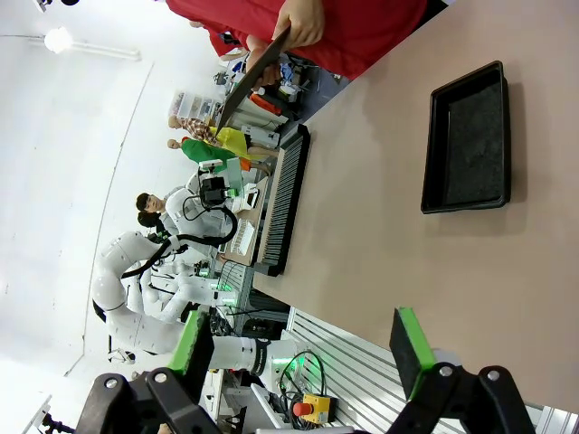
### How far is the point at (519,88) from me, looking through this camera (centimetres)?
About 30.7 cm.

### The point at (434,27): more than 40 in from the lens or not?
no

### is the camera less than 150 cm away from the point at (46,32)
no

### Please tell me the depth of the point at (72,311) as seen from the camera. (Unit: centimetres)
Estimated at 449.4 cm.

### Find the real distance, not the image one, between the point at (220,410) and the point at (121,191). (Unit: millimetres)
4105 mm or so.

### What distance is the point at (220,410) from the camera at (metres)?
Roughly 2.201 m from the viewpoint.

